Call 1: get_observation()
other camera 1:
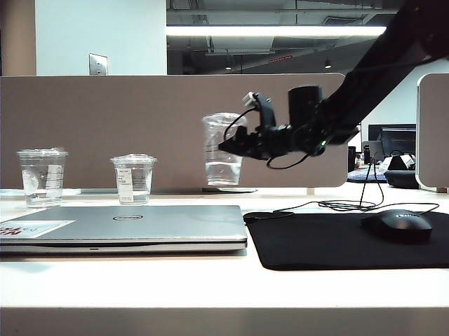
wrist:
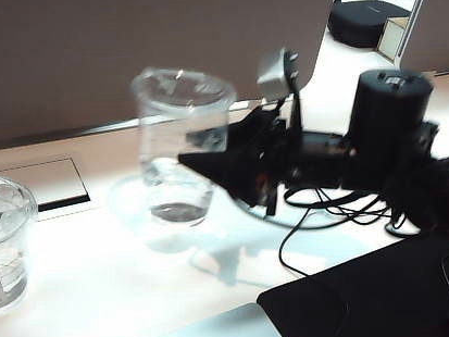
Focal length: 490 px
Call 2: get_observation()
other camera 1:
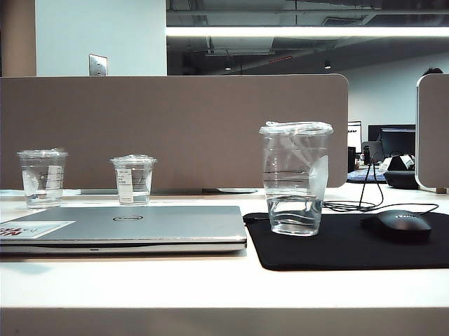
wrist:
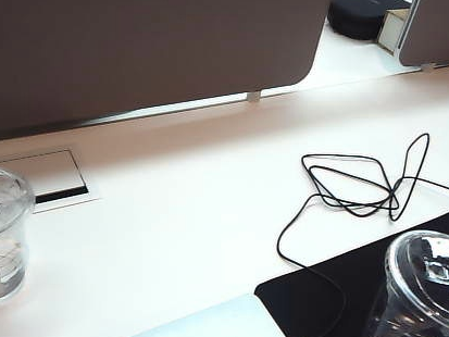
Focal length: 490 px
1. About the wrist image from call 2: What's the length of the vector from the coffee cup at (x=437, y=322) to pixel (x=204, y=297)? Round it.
0.24 metres
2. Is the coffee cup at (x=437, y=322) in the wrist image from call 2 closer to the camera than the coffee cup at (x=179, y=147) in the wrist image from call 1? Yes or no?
Yes
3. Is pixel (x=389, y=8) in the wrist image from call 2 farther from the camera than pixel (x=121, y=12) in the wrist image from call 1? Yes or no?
Yes
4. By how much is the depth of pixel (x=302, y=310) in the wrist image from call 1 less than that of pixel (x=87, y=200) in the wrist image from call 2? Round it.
0.09 metres
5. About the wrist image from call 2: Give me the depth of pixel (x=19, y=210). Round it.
0.42 metres
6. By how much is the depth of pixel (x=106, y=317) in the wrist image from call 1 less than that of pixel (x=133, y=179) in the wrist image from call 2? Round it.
0.16 metres
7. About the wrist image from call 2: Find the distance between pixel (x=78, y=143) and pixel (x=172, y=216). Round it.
0.19 metres
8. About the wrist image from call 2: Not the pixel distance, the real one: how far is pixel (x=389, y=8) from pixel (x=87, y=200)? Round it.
0.84 metres
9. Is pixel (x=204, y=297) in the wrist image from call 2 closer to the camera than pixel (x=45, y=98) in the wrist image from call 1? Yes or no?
Yes
